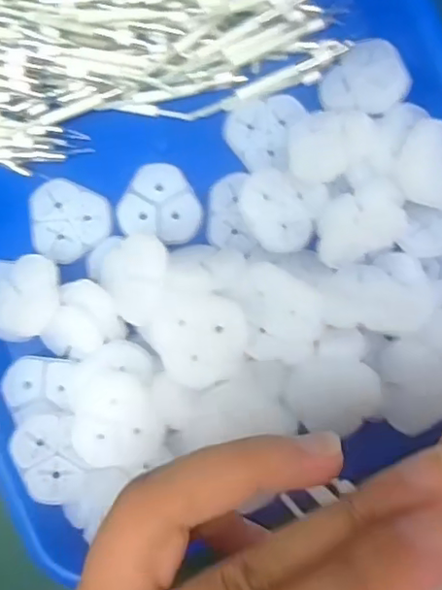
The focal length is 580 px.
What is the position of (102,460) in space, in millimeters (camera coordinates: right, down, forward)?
(-47, 65, 229)

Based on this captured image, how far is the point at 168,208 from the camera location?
0.26m

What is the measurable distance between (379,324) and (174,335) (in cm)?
8.2

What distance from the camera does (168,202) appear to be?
26.2 cm

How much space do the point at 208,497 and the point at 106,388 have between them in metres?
0.09

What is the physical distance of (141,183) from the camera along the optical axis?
10.28 inches

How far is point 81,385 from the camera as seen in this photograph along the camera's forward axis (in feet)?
0.79

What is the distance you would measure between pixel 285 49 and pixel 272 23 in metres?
0.01

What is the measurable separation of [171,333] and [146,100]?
0.11 meters

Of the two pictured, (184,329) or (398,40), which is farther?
(398,40)

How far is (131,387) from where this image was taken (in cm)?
23.3

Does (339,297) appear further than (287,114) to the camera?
No

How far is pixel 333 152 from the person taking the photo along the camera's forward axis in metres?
0.24

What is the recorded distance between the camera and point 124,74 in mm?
253

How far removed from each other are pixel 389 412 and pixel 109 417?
11.4 cm

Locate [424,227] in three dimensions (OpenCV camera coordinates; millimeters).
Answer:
(86, -29, 250)

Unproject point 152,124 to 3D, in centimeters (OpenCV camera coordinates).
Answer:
(-3.3, -8.0, 27.2)

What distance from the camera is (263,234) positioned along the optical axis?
0.25m

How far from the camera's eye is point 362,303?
0.773 ft

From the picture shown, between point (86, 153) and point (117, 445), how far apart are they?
5.23 inches
